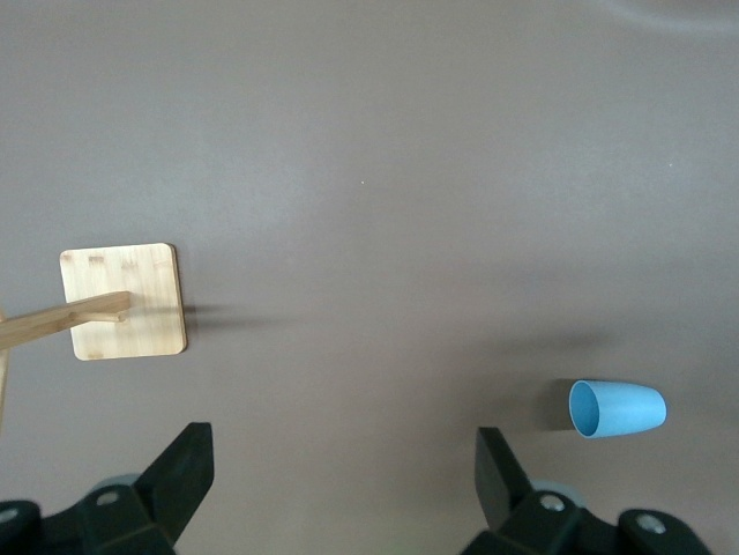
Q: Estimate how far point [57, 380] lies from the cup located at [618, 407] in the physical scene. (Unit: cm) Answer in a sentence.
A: Point [57, 380] lies at a distance from the cup located at [618, 407] of about 79.8 centimeters.
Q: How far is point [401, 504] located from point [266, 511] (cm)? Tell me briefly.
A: Straight-line distance, point [401, 504] to point [266, 511]: 20.6 centimeters.
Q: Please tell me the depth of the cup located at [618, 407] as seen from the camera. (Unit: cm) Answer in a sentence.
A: The cup located at [618, 407] appears at a camera distance of 60.0 centimeters.
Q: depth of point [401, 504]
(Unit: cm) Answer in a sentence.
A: The estimated depth of point [401, 504] from the camera is 67.7 centimeters.
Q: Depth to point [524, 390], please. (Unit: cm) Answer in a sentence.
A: Looking through the camera, point [524, 390] is about 65.8 centimeters away.
